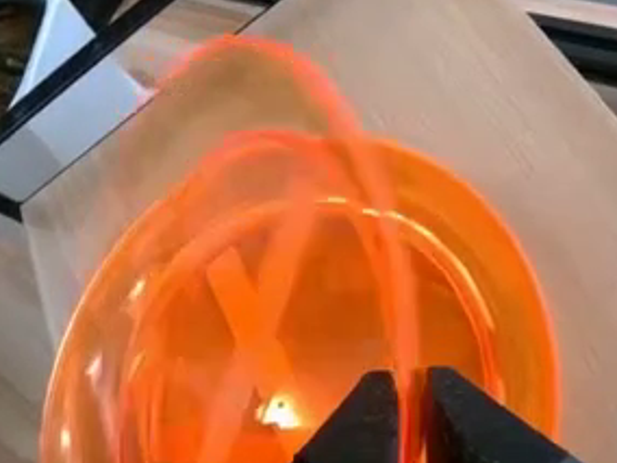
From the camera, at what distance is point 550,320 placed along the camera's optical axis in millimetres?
174

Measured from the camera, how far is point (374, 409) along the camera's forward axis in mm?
85

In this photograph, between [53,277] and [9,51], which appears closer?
[53,277]

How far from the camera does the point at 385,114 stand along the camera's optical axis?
22.4cm

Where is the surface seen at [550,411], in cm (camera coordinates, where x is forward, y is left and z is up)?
(15.7, -5.6, -4.2)

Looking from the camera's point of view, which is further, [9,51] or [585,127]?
[9,51]

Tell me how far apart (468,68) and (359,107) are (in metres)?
0.036

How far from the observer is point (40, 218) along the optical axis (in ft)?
0.934

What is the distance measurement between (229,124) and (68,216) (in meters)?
0.076

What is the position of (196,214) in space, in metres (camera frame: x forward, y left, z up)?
(0.218, 0.034, 0.005)

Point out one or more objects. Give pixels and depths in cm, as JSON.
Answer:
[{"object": "top orange plate", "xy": [285, 355], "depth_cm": 19.4}]

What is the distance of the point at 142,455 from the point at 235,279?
5.6 cm

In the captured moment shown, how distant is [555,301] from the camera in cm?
17.5

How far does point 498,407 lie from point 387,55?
168 millimetres

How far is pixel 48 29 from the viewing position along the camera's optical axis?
360 millimetres

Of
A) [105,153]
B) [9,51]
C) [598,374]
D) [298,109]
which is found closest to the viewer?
[598,374]

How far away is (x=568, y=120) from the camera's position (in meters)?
0.194

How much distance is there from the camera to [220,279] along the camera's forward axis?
0.207 m
